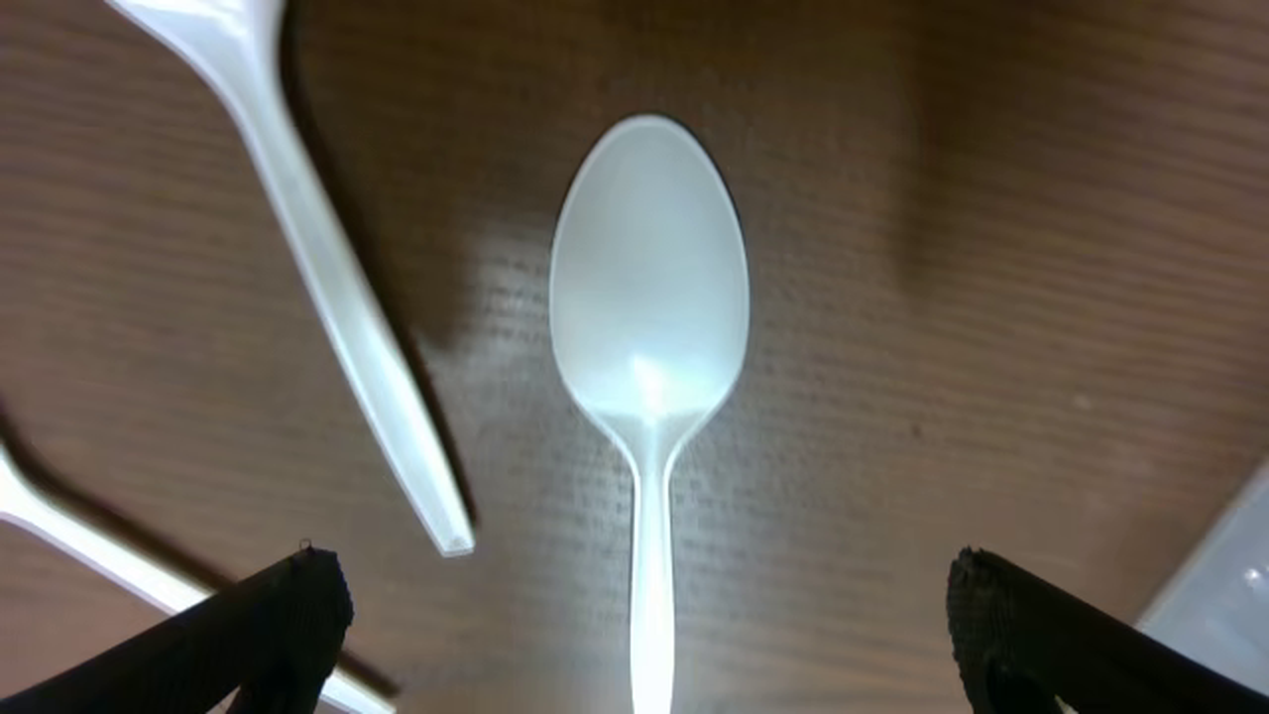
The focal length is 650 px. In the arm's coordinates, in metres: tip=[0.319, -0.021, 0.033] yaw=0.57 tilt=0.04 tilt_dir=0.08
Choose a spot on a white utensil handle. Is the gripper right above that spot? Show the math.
White utensil handle: at (359, 334)
Where the gripper would land: (627, 424)
Gap right in the picture ~ -0.051 m
Gap up in the picture ~ 0.021 m
Picture right, in the arm's axes = (cos(yaw), sin(yaw)) = (cos(0.57), sin(0.57)) = (0.842, 0.540)
Picture up, in the arm's axes = (-sin(yaw), cos(yaw)) = (-0.540, 0.842)
Move = gap right * picture right + gap up * picture up = -0.051 * (0.842, 0.540) + 0.021 * (-0.540, 0.842) = (-0.054, -0.010) m
New position = tip + move = (0.319, -0.021) + (-0.054, -0.010) = (0.265, -0.031) m
Distance to move = sqrt((-0.054)**2 + (-0.010)**2) = 0.055 m
Lined up (within 0.02 m)? 0.055 >= 0.02, so no
